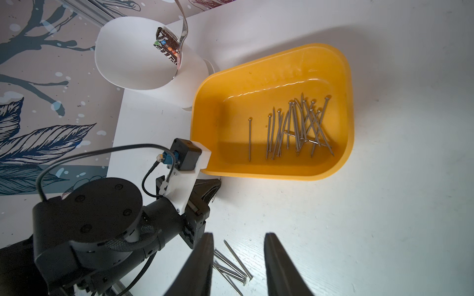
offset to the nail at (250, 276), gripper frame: Right 2.1cm, down 22.0cm and forward 9.6cm.
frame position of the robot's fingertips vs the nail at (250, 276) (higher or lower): Higher.
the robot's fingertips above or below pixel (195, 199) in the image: Below.
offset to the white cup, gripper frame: Left 19.7cm, up 7.7cm and forward 27.3cm.
